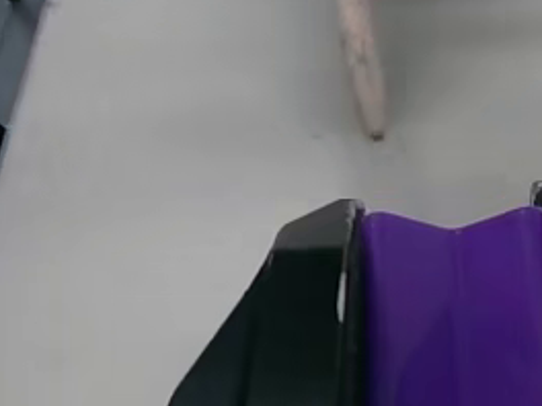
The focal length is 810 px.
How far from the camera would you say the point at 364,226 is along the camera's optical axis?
8.9cm

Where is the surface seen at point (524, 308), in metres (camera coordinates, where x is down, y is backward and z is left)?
(0.011, -0.080, -0.026)

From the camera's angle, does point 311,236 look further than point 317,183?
No

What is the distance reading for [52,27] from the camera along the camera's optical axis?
7.19 inches

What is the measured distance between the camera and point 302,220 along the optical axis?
0.089 meters

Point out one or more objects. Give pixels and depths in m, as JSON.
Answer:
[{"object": "purple block", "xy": [465, 361], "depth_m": 0.080}]

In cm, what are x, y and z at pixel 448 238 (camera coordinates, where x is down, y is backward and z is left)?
(0.4, -8.9, -2.0)

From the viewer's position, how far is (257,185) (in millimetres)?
145

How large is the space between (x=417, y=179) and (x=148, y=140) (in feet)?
0.173

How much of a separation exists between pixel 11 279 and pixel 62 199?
0.018 meters

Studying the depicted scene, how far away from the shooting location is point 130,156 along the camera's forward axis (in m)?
0.156

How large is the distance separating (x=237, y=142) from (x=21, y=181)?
4.1 centimetres

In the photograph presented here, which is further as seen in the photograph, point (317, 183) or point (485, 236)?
point (317, 183)

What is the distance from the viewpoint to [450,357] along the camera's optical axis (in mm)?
81

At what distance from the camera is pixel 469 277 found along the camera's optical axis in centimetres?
8.5

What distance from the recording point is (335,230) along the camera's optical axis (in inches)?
3.33
